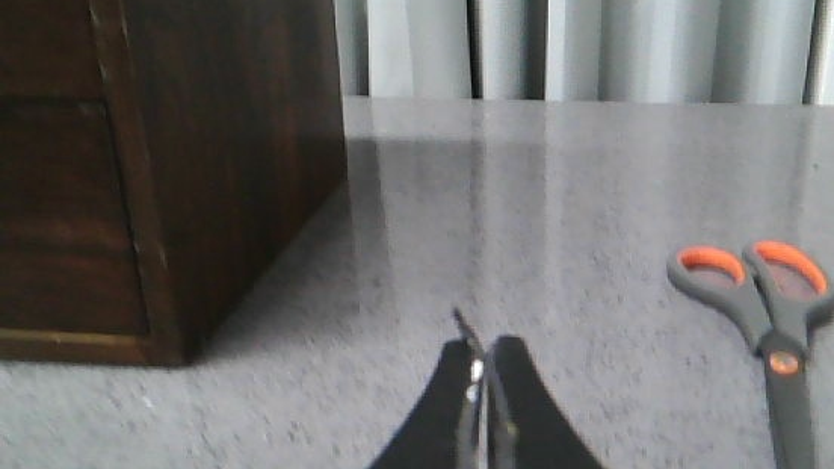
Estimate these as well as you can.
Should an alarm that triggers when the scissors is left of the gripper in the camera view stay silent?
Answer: yes
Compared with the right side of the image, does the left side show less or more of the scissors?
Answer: less
